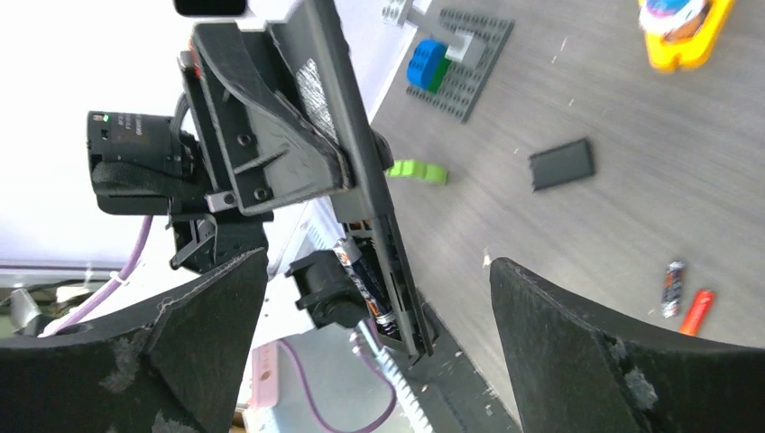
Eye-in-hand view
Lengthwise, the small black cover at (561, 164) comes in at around 5.9 centimeters.
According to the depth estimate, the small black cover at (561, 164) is 38.7 centimeters from the camera.
